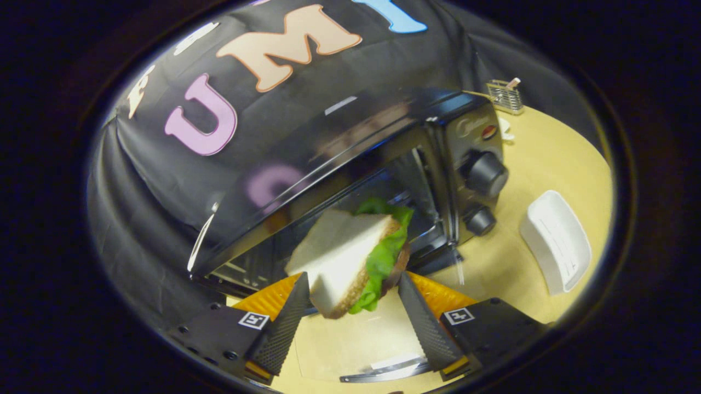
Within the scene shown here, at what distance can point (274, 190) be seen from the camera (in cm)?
11.4

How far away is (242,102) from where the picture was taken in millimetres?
365

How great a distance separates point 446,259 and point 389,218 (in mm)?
115

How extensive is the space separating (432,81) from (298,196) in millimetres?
633

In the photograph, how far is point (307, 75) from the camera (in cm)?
35.8

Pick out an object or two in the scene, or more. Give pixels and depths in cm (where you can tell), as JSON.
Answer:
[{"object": "small metal holder", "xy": [505, 96]}, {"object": "white oblong dish", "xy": [555, 241]}, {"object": "pale wooden table", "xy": [547, 148]}, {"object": "black toaster oven", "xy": [384, 137], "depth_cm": 8.4}]

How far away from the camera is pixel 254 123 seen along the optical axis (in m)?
0.431

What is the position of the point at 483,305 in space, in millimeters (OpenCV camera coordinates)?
(68, 62, 62)

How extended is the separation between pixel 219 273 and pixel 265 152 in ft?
1.603

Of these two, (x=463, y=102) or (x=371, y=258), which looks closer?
(x=463, y=102)

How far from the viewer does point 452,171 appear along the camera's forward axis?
0.102 meters

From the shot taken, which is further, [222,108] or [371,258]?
[222,108]

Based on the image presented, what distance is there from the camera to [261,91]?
1.174 ft

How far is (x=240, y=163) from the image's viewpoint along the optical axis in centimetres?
51.6

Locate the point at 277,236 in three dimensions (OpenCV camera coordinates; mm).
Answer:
(-138, 66, 295)

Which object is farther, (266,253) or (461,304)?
(266,253)

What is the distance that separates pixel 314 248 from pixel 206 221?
757 mm

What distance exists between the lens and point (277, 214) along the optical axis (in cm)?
9.6
